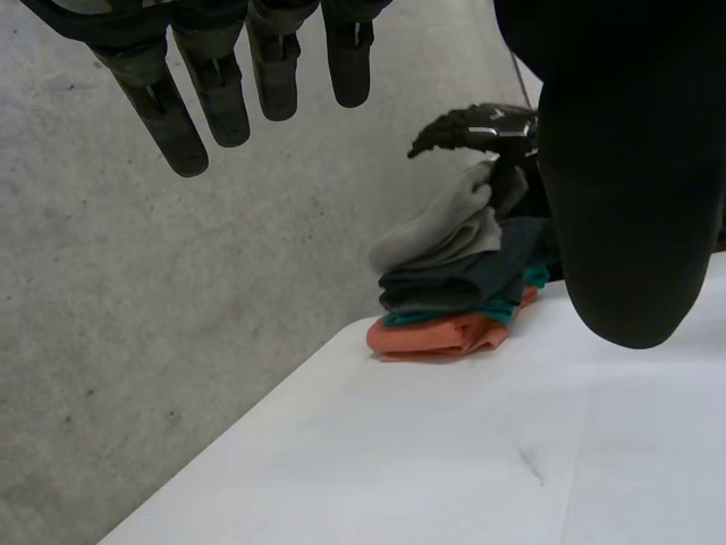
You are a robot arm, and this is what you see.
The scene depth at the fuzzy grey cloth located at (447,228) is 23.0 inches.
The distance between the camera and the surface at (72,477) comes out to 21.5 inches.
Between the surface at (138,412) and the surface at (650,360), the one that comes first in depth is the surface at (650,360).
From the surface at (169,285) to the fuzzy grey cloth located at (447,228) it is 17.1 inches.
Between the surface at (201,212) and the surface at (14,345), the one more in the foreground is the surface at (14,345).
